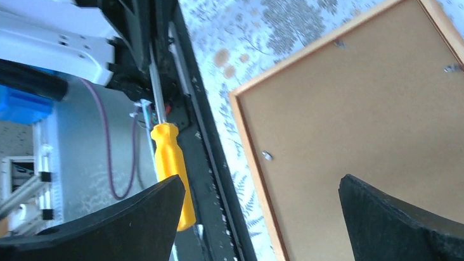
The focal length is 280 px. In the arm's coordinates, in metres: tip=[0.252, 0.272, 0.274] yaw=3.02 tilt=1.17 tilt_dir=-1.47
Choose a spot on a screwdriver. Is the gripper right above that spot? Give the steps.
Screwdriver: at (169, 153)
Spot straight below the gripper: (351, 199)
Gap right in the image ≈ -0.058 m
Gap up in the image ≈ 0.018 m
Image right, in the arm's axes = (cos(yaw), sin(yaw)) = (cos(3.02), sin(3.02)) = (-0.993, 0.121)
Image up, in the arm's axes = (-sin(yaw), cos(yaw)) = (-0.121, -0.993)
Move = gap right × image right + gap up × image up = -0.058 × (-0.993, 0.121) + 0.018 × (-0.121, -0.993) = (0.055, -0.025) m
New position = tip + move = (0.252, 0.272) + (0.055, -0.025) = (0.307, 0.247) m
Distance to move = √(0.055² + (-0.025)²) = 0.060 m
Lined up (within 0.02 m)? 0.060 ≥ 0.02, so no
